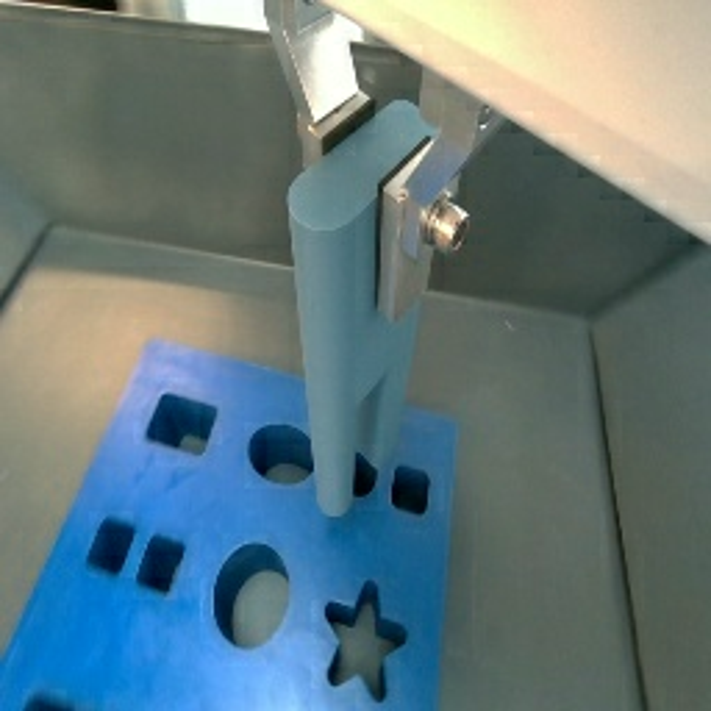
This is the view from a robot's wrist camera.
1. Give the depth of the point at (159, 567) relative to the camera. In millimeters, please. A rough figure will do.
267 mm.
2. The point at (134, 26) or the point at (123, 315): which one is farther away from the camera?
The point at (123, 315).
3. How far into the scene is the point at (18, 440), counting from the camera, in millimeters? A rough figure will do.
338 mm.
4. What is the distance between the camera and the point at (259, 573), in millimeters? A rough figure will do.
293 mm.
5. From this vantage point, how far off is the point at (134, 193), in millimeters? A rough figure will do.
404 mm.
6. How distant is the point at (259, 573) from the point at (159, 567), in millimeters? A rough figure will do.
64 mm.
